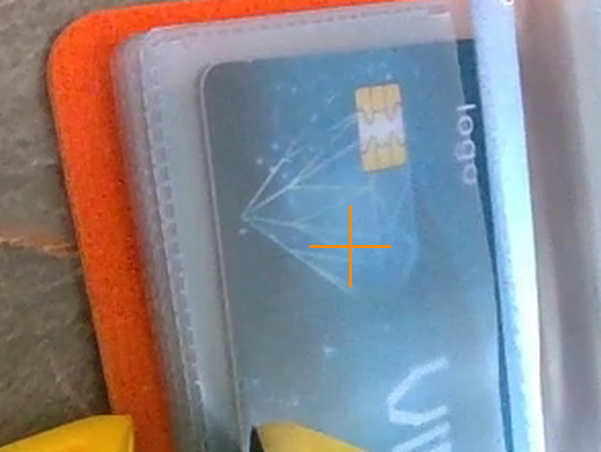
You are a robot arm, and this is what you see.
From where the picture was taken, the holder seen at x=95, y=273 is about 90 millimeters away.
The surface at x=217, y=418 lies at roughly 97 millimeters from the camera.
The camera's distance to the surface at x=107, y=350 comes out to 91 millimeters.
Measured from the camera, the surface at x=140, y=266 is 93 millimeters away.
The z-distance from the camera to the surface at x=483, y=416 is 122 millimeters.
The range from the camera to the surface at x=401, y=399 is 113 millimeters.
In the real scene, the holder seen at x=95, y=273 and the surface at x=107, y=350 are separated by 9 millimeters, point to point.
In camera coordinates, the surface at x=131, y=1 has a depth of 93 millimeters.
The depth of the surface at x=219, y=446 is 97 millimeters.
